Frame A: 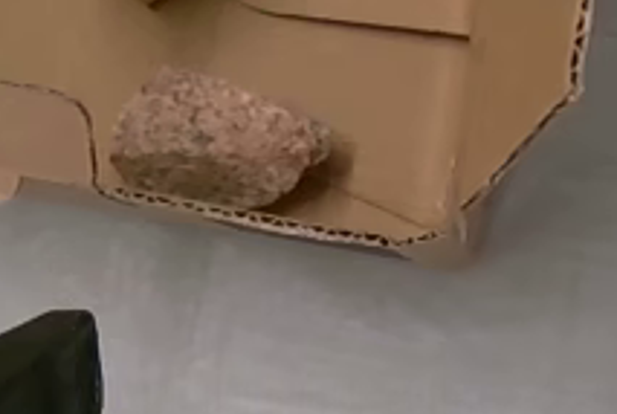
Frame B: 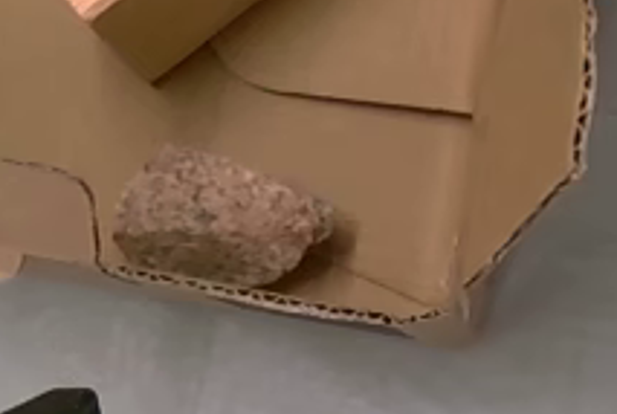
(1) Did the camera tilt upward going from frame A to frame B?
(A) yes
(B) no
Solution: A
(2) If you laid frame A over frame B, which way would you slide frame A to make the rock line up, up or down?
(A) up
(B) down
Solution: B
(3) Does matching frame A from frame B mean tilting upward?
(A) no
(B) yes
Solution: A
